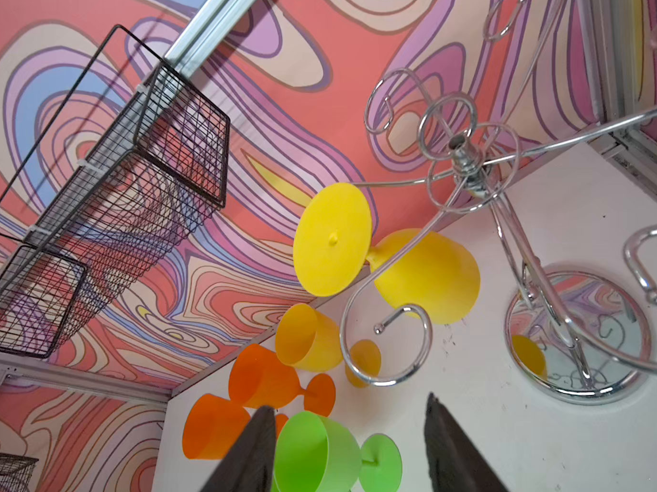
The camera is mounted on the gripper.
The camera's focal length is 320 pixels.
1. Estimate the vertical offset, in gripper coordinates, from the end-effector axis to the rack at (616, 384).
191 mm down.
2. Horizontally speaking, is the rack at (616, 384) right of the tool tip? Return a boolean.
True
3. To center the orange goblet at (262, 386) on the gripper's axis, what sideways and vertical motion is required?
111 mm to the left, then 290 mm down.
